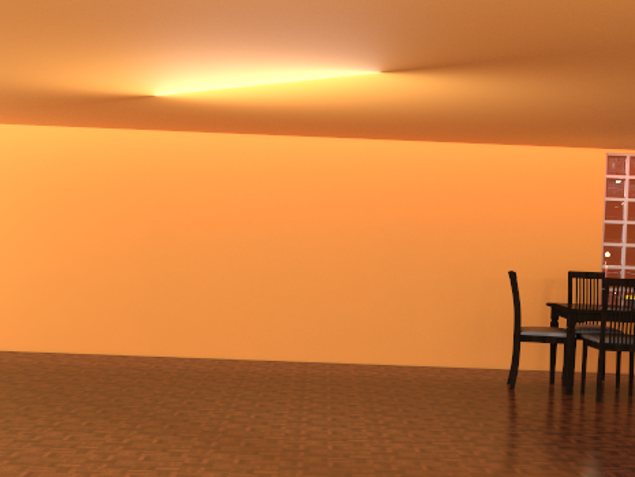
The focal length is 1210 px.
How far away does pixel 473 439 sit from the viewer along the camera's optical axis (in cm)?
616

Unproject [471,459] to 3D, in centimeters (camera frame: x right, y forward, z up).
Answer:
(72, 561, -103)

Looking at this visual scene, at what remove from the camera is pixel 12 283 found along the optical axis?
9408 mm

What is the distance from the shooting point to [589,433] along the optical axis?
6.46 m

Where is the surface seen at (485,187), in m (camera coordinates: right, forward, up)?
(1.31, 9.39, 0.39)

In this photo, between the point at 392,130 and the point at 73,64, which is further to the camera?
the point at 392,130

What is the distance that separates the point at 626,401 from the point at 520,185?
2.19m

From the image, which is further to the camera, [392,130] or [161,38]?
[392,130]

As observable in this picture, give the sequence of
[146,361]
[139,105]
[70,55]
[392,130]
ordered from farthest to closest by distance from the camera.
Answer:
[146,361], [392,130], [139,105], [70,55]

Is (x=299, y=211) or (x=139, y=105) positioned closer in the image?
(x=139, y=105)

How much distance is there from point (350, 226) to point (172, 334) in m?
1.61

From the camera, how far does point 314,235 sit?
939 centimetres

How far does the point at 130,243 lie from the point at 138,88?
3421mm

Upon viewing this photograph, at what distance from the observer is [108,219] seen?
30.8ft

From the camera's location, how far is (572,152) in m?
9.38

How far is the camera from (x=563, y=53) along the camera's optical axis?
4.36 meters

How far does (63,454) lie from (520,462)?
2.08 m

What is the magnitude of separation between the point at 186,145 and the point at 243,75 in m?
4.03

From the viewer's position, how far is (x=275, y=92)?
6.04 m

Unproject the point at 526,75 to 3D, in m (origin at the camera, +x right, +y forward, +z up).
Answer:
(0.87, 5.01, 0.67)

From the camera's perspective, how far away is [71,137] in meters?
9.40

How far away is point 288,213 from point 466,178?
140 centimetres

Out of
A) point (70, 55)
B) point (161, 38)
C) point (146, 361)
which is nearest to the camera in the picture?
point (161, 38)
